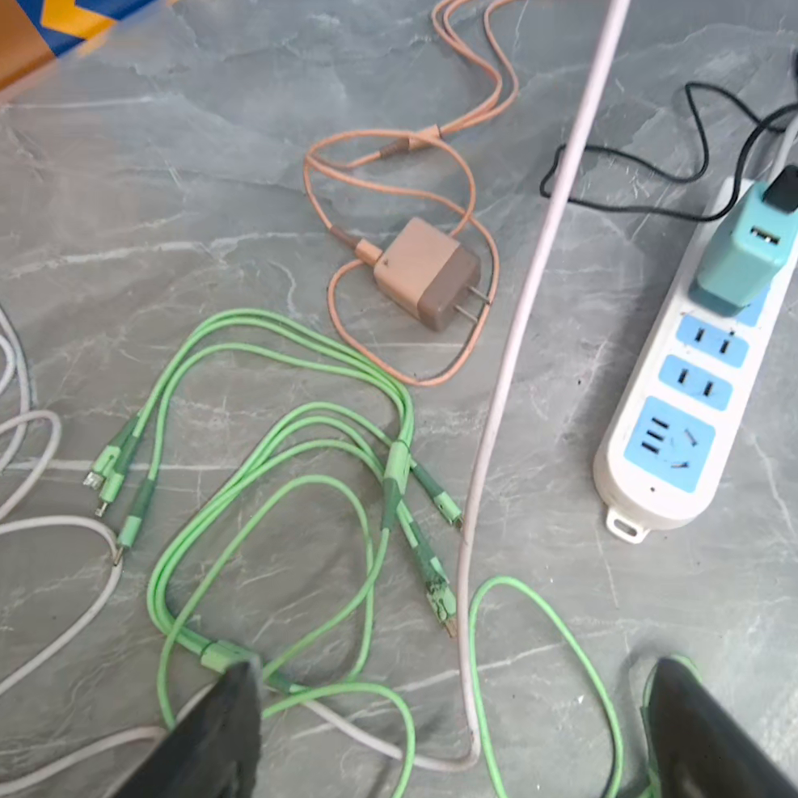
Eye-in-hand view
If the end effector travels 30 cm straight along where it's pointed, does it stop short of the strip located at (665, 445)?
Nope.

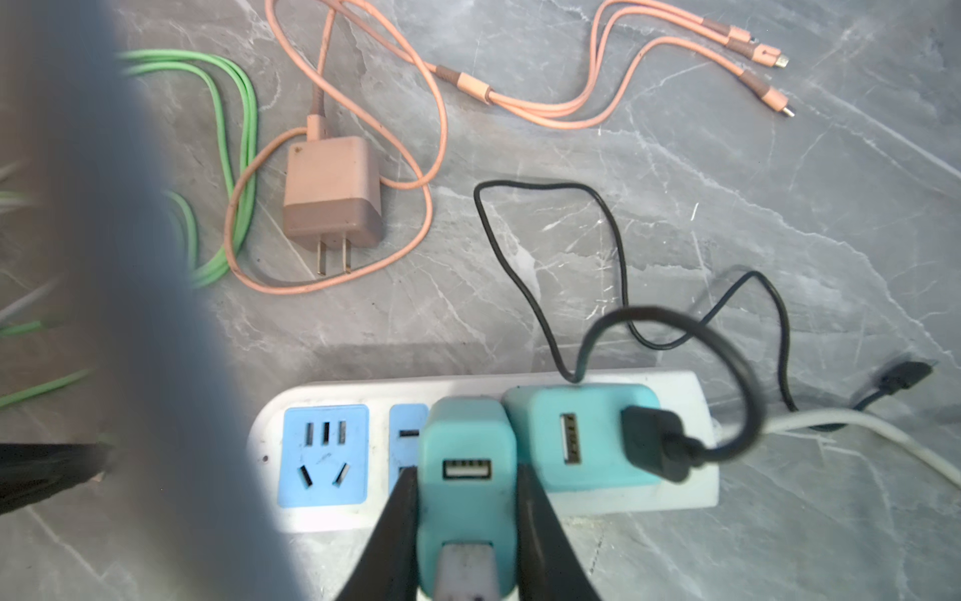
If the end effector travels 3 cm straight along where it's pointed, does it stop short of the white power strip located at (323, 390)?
Yep.

